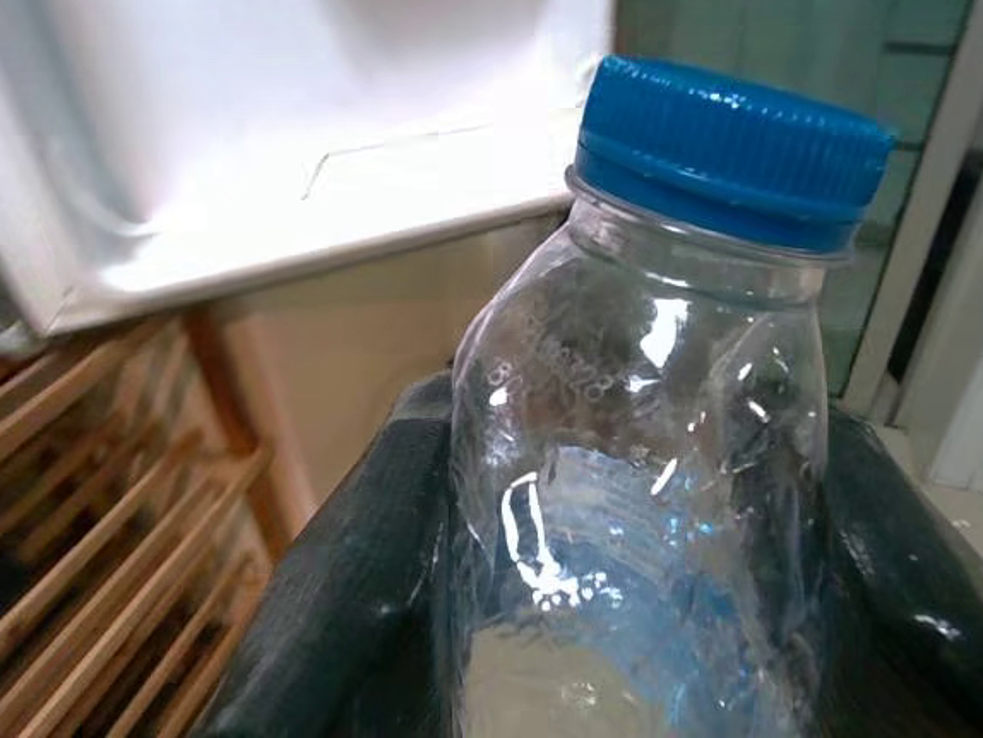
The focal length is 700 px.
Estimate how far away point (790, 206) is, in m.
0.06
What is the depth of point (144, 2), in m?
0.36
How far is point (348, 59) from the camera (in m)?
0.41
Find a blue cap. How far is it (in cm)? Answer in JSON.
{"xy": [733, 149], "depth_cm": 6.2}
